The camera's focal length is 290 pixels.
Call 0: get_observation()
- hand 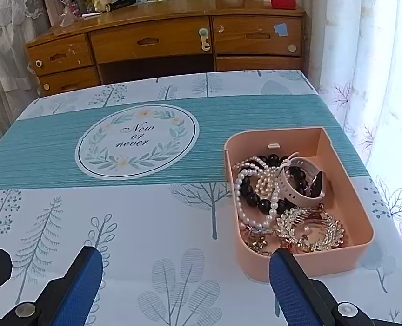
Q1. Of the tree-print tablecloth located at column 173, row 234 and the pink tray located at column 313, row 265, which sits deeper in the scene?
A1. The tree-print tablecloth is farther.

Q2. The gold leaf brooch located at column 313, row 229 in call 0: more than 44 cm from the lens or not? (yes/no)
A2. no

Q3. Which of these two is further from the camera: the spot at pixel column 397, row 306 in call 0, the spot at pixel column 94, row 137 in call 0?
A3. The spot at pixel column 94, row 137 in call 0 is deeper.

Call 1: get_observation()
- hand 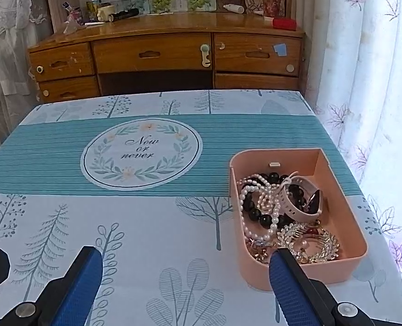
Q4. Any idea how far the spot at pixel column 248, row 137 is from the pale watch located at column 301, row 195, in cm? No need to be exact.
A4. approx 17 cm

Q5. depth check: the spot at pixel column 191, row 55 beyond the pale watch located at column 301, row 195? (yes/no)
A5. yes

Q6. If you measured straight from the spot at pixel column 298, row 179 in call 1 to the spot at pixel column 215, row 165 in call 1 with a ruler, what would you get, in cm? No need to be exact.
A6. Roughly 13 cm in a straight line.

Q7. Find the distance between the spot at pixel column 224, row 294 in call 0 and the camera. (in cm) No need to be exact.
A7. Estimated at 24 cm.

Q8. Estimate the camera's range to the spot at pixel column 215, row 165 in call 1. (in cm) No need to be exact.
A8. 43 cm from the camera.

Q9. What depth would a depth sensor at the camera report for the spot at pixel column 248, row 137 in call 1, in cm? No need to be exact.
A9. About 49 cm from the camera.

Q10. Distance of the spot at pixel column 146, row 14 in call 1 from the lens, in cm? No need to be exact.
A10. Approximately 142 cm.

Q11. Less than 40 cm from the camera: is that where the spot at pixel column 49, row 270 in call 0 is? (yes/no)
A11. yes

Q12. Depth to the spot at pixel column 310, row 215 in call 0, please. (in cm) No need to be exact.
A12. The camera is 29 cm from the spot at pixel column 310, row 215 in call 0.

